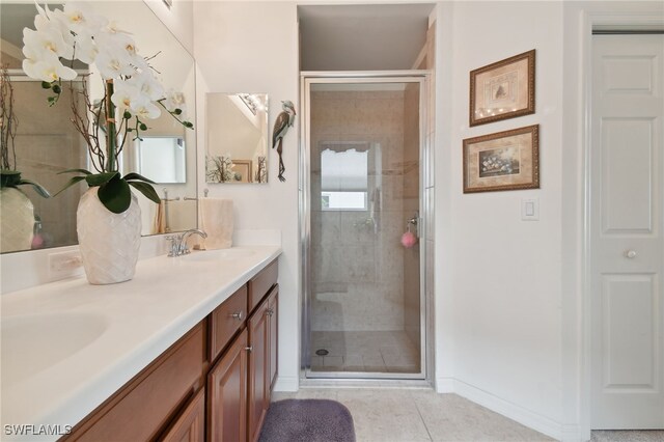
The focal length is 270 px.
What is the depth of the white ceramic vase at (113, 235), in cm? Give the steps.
Endpoints: (97, 187), (97, 284)
Real span ≈ 30.4 cm
Apparent span = 284 − 187 = 97 px
Distance from the camera = focal length × real span / apparent span = 270 × 30.4 / 97 = 84.6 cm
